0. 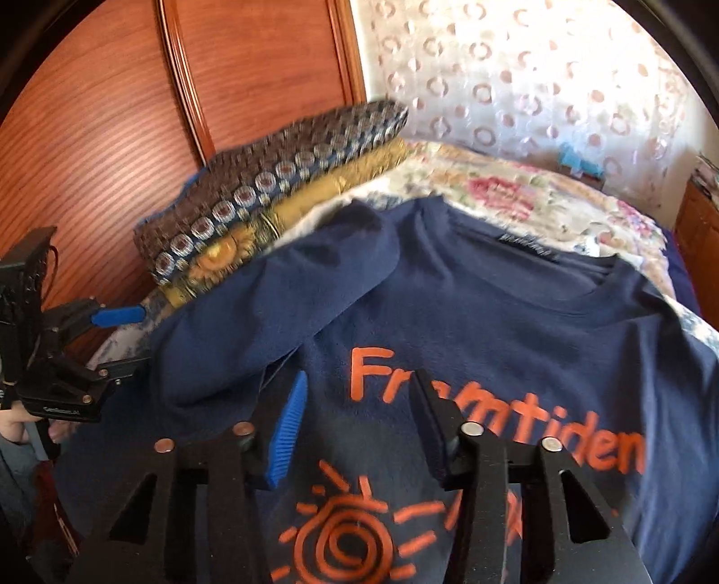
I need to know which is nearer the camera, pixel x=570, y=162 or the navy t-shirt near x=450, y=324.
Should be the navy t-shirt near x=450, y=324.

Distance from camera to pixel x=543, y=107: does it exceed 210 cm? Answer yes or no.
No.

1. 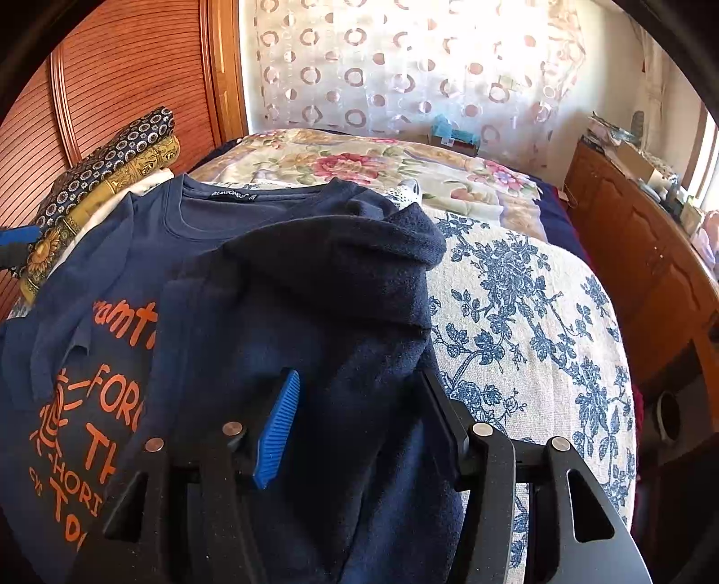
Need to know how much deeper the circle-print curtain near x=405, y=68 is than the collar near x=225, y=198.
Just about 100.2 cm.

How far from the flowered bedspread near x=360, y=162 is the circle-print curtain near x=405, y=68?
My estimate is 101.7 cm.

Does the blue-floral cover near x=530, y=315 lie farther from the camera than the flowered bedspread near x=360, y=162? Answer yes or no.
No.

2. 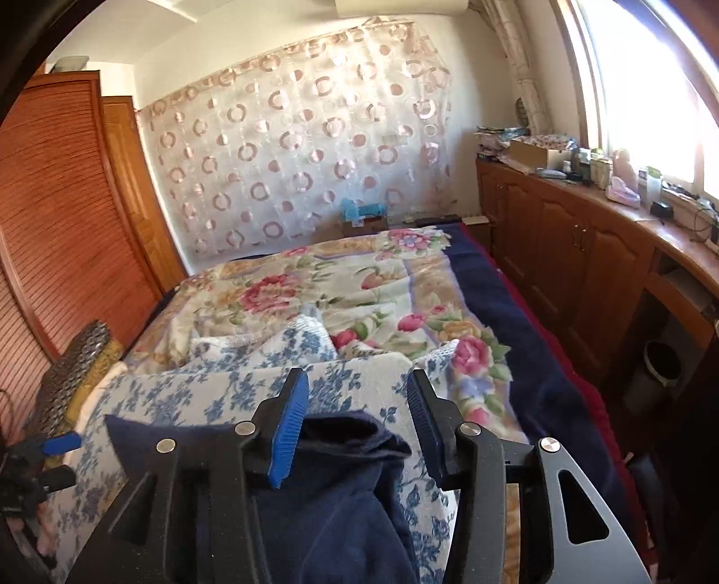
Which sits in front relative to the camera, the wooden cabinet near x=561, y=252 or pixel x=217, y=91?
The wooden cabinet near x=561, y=252 is nearer.

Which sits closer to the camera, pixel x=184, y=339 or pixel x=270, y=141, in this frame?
Pixel x=184, y=339 is closer to the camera.

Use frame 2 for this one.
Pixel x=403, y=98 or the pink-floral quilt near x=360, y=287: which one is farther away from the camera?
Farther: pixel x=403, y=98

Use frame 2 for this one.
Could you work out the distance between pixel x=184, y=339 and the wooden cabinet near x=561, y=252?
About 160.0 cm, straight-line.

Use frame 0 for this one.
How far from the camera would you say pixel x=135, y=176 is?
48.1 cm, roughly.

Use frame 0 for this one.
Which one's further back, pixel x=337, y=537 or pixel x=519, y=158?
The more distant is pixel x=519, y=158.

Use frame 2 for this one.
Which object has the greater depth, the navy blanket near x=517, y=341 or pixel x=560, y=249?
It's pixel x=560, y=249.

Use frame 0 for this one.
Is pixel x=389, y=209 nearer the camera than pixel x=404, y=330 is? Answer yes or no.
No.

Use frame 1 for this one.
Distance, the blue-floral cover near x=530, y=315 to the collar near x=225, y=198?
It comes to 29.8 cm.

